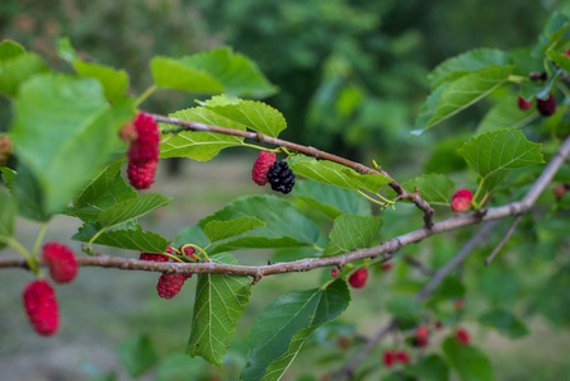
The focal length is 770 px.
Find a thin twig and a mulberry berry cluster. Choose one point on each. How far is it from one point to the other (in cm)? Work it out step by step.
Thin twig: at (304, 150), depth ~ 35.1 cm
Mulberry berry cluster: at (144, 153), depth ~ 30.5 cm
Difference in the image plane ~ 6.4 cm
Depth difference = 35.1 - 30.5 = 4.6 cm
Total distance = sqrt(difference in the image plane**2 + depth difference**2) = sqrt(6.4**2 + 4.6**2) = 7.9 cm
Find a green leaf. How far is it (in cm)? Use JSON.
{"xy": [65, 133], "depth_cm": 25.6}
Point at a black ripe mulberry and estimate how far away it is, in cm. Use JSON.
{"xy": [281, 177], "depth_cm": 37.5}
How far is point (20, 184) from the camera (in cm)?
30.2
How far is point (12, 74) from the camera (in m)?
0.287
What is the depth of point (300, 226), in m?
0.463
